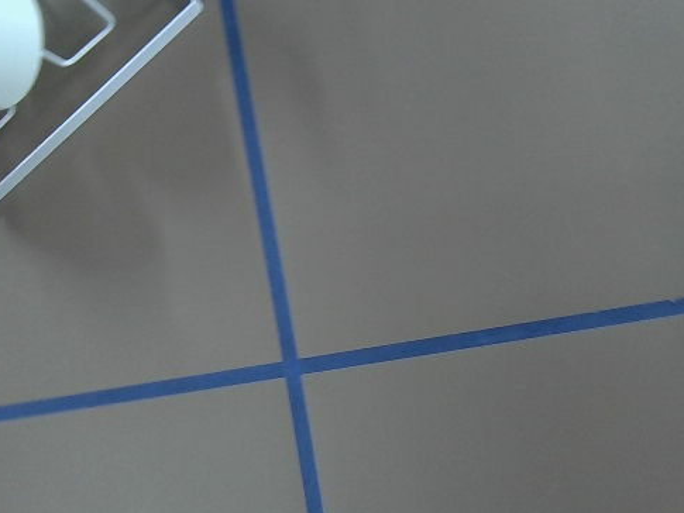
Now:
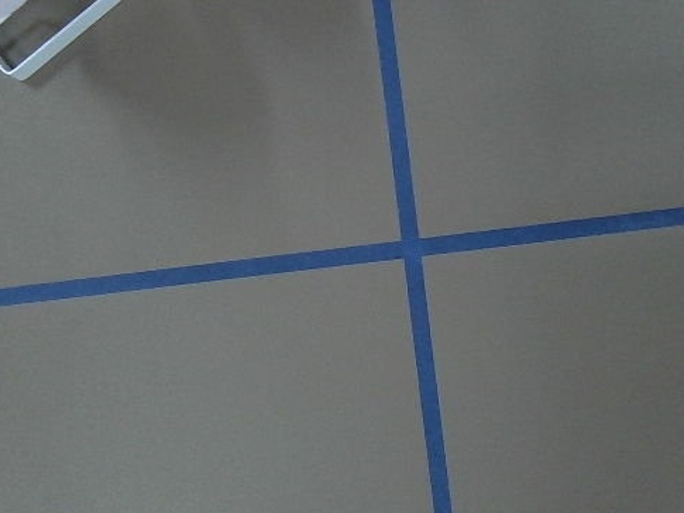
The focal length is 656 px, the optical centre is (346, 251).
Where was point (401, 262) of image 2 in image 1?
[283, 381]
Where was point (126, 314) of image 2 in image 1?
[48, 436]
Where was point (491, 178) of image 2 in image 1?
[358, 302]
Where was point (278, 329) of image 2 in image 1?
[178, 444]
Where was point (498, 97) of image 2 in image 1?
[360, 231]
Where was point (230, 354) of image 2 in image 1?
[138, 468]
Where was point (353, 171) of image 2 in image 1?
[237, 302]
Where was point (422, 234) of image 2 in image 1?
[300, 355]
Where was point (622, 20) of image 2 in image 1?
[466, 157]
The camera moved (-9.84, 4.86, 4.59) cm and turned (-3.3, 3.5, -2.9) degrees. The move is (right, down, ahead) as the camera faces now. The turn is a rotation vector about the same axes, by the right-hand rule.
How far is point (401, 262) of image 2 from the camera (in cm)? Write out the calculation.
In image 1: (283, 381)
Lens distortion: small
Without the rotation = (283, 381) rotated by (3.3, -3.5, 2.9) degrees = (238, 339)
Shift in x = 238 - 401 = -163 px
Pixels from centre = 238 - 346 = -108 px
Depth = (focal length · move right - pixels from centre · move ahead) / shift = (656 · (-9.84) - (-108) · 4.59) / (-163) = (-6455.04 - (-495.72)) / (-163) = -5959.32 / (-163) = 36.6 cm
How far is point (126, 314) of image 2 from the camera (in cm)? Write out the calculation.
In image 1: (48, 436)
Lens distortion: small
Without the rotation = (48, 436) rotated by (3.3, -3.5, 2.9) degrees = (-5, 384)
Shift in x = -5 - 126 = -131 px
Pixels from centre = -5 - 346 = -351 px
Depth = (focal length · move right - pixels from centre · move ahead) / shift = (656 · (-9.84) - (-351) · 4.59) / (-131) = (-6455.04 - (-1611.09)) / (-131) = -4843.95 / (-131) = 37.0 cm
